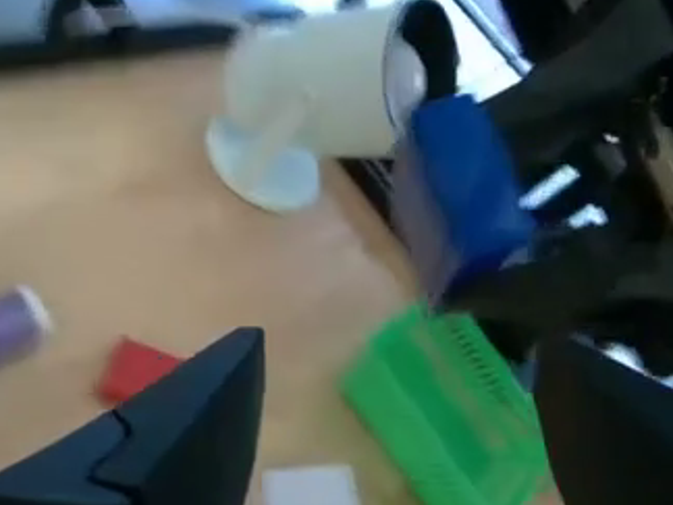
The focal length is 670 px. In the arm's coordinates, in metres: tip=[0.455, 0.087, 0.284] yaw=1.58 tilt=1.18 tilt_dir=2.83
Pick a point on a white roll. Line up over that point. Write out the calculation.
White roll: pixel (329, 80)
Where the gripper would land: below the picture
Gap right in the picture ≈ 0.088 m
Gap up in the picture ≈ 0.314 m
Picture right, in the arm's axes = (cos(yaw), sin(yaw)) = (cos(1.58), sin(1.58)) = (-0.009, 1.000)
Picture up, in the arm's axes = (-sin(yaw), cos(yaw)) = (-1.000, -0.009)
Move = gap right · picture right + gap up · picture up = 0.088 · (-0.009, 1.000) + 0.314 · (-1.000, -0.009) = (-0.315, 0.085) m
Target = tip + move = (0.455, 0.087) + (-0.315, 0.085) = (0.140, 0.172) m
Length of the move = √((-0.315)² + 0.085²) = 0.326 m
Already lined up (within 0.02 m)? 0.326 ≥ 0.02, so no
